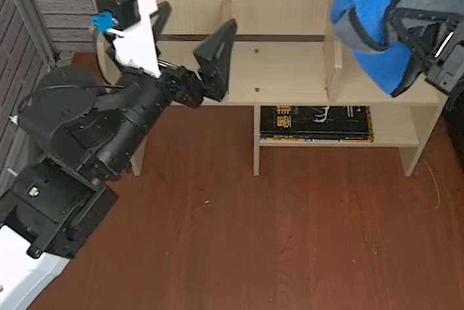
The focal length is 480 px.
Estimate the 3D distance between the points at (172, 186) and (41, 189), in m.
0.57
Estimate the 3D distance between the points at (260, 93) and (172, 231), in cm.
33.1
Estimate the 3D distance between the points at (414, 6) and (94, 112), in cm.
32.3
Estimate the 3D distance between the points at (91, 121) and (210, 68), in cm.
13.6
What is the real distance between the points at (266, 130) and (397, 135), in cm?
26.0
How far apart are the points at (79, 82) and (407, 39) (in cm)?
31.8
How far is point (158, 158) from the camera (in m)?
1.04
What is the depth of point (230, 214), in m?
0.96
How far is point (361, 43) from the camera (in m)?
0.47
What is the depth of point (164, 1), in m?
0.57
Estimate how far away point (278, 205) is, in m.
0.97
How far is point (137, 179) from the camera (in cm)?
100.2
